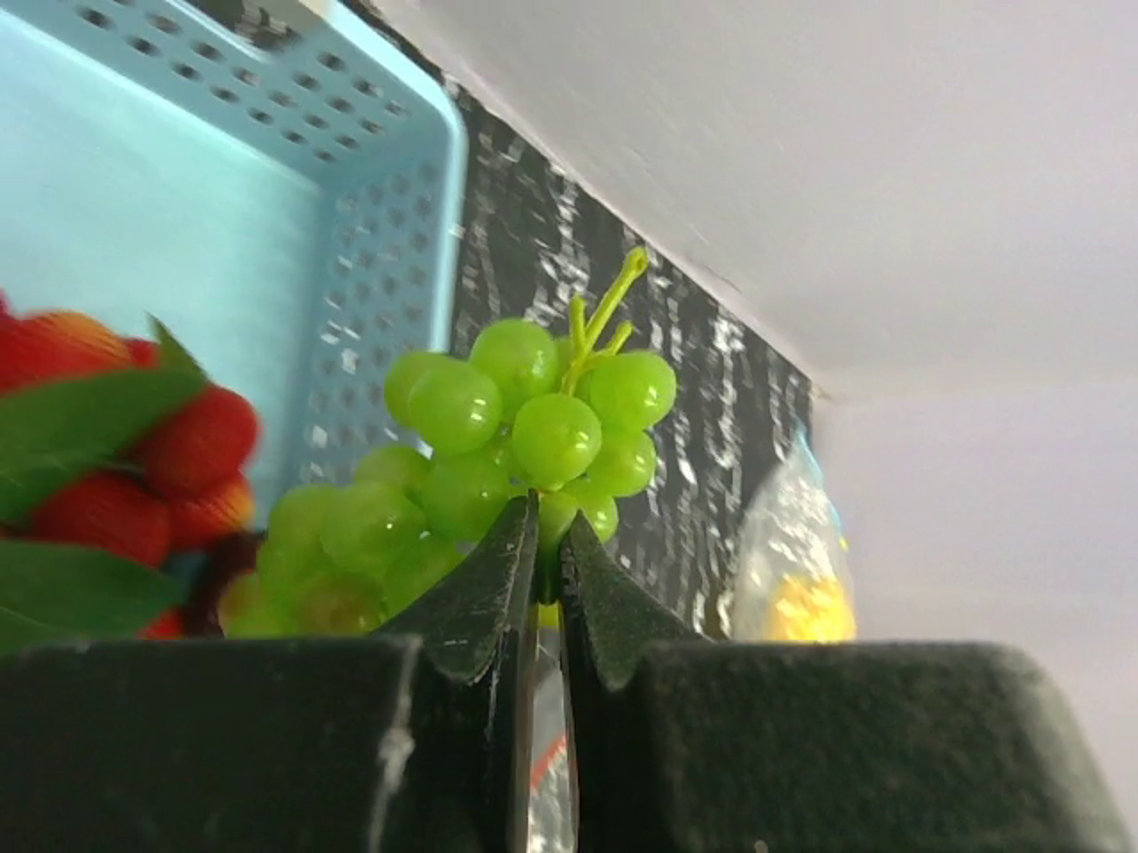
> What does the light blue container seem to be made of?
Plastic
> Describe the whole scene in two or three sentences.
A dark two-fingered gripper reaches in from the bottom edge and is at a bunch of green grapes. To the left are a light blue container with holes in its sides and some red fruit with green leaves. Behind them is a black surface with white streaks beside a pale wall, with a clear bag holding something yellow at the right.
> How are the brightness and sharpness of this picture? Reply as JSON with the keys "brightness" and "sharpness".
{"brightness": "bright, with a pale washed-out area at the upper right", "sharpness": "soft overall, with the background blurrier than the middle"}
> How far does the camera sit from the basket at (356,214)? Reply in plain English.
The basket at (356,214) sits 11.7 in from the camera.
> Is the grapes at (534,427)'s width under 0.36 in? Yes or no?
no
